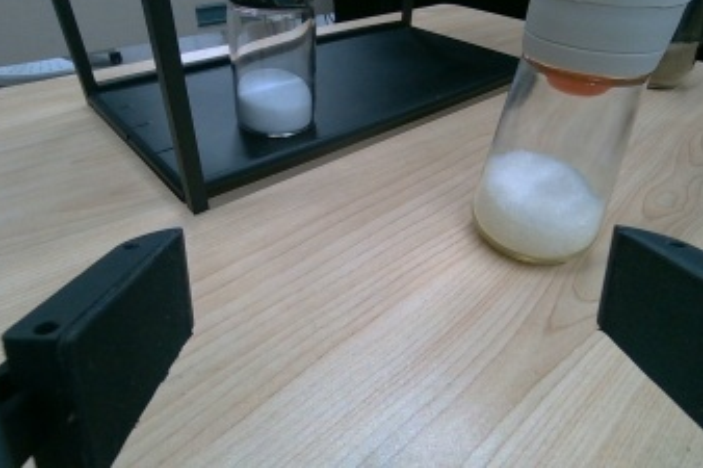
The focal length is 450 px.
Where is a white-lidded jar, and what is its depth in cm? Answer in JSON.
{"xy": [602, 17], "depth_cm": 15.7}
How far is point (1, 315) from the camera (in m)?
0.195
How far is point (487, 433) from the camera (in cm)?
16.0
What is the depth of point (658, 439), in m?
0.160
